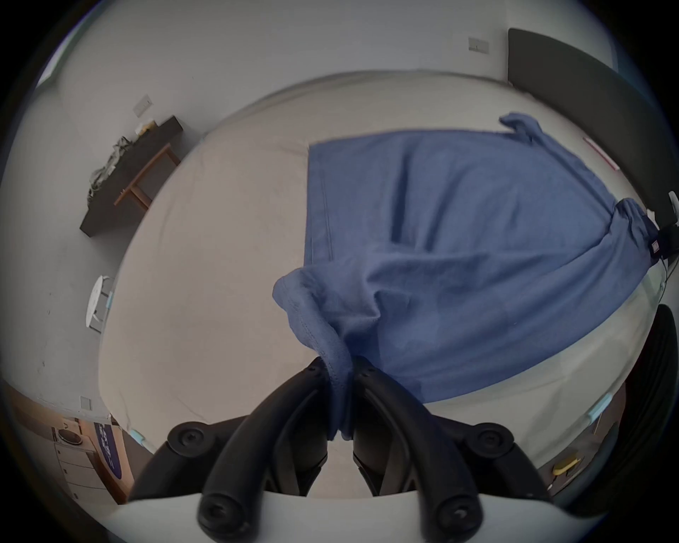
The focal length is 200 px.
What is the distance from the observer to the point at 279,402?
64mm

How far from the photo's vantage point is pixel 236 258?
8.98 inches

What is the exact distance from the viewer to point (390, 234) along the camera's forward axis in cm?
18.9

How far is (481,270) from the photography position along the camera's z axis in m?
0.143

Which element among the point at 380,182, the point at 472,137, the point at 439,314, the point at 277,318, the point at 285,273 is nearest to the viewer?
the point at 439,314

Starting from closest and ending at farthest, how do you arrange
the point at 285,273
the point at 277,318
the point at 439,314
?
the point at 439,314, the point at 277,318, the point at 285,273

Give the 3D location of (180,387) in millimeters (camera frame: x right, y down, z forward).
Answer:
(-186, 134, 160)

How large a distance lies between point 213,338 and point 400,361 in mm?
188

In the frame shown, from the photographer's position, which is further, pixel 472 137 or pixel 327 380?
pixel 472 137

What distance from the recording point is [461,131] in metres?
0.276

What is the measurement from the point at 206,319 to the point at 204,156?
634 millimetres

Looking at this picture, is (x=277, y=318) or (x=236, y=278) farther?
(x=236, y=278)

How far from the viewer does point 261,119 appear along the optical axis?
55.2cm

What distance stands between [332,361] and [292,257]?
5.47 inches

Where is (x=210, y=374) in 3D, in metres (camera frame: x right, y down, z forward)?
(-0.134, 0.106, 0.163)

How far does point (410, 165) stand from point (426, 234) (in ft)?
0.419

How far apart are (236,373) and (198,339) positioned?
0.071 m

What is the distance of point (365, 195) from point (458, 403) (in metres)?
0.231

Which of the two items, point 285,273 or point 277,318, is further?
point 285,273

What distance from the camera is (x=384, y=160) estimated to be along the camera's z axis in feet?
0.842

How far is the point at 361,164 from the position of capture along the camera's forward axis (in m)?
0.262

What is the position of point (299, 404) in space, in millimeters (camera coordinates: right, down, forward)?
(-16, 51, 66)

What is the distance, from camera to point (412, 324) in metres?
0.140
